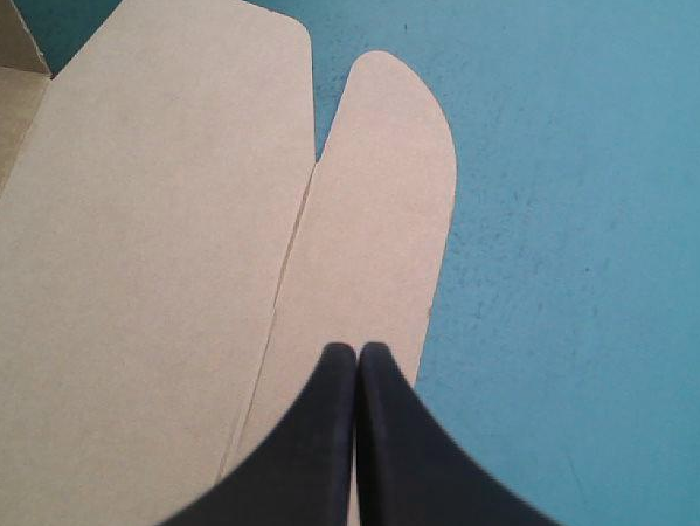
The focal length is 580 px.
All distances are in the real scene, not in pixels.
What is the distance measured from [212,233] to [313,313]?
0.09 m

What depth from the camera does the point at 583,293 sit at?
39.5 centimetres

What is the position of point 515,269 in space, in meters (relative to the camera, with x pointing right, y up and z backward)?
(0.113, -0.004, -0.394)

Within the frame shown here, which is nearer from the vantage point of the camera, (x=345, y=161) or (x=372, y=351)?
(x=372, y=351)

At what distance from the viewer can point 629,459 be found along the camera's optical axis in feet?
1.23

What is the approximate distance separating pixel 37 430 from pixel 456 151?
31.7 cm

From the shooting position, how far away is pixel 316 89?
1.346 feet

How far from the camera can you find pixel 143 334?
357mm

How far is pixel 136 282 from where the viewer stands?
14.34 inches

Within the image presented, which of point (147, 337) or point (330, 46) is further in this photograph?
point (330, 46)

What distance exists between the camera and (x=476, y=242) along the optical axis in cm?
39.6

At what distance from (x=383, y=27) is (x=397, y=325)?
22.2cm

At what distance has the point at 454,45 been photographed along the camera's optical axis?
0.43 m

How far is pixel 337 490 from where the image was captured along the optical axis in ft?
0.23

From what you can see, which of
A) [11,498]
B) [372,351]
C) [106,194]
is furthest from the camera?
[106,194]

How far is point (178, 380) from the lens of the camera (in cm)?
35.3

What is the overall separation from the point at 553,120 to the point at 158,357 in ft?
1.04

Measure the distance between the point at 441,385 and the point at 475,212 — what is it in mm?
120

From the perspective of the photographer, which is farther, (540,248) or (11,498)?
(540,248)

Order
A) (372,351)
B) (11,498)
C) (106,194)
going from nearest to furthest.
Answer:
1. (372,351)
2. (11,498)
3. (106,194)

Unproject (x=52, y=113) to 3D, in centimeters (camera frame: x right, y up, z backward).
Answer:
(-20.2, 10.1, -38.9)

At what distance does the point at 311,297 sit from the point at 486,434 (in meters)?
0.14

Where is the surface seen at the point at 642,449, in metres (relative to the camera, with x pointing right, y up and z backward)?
(0.185, -0.118, -0.377)
